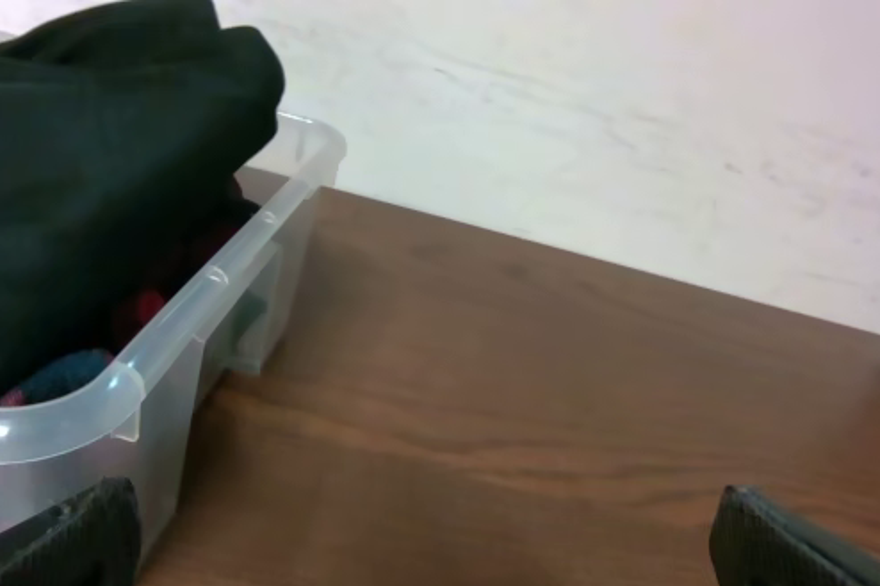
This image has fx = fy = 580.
Q1. Which way should I jog the tool to line it up with the black garment at pixel column 57, row 145, left or right? Answer in a sentence.
A1. Measured against the claw, the black garment at pixel column 57, row 145 lies left.

Q2. How far does the camera sit from the black garment at pixel column 57, row 145? Give it in centimetres. No need to be exact. Answer in a sentence.
A2. From the lens, the black garment at pixel column 57, row 145 is about 20 cm away.

